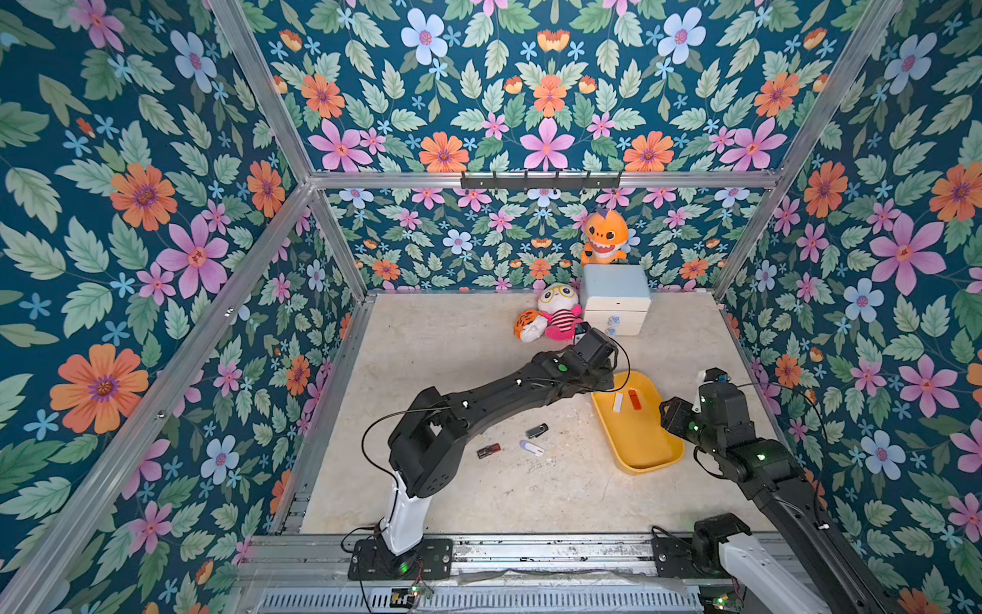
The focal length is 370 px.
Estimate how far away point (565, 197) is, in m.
1.01
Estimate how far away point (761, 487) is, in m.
0.51
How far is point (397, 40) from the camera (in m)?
0.73
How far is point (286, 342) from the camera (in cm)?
90.9
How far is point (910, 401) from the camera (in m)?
0.67
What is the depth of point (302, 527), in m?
0.81
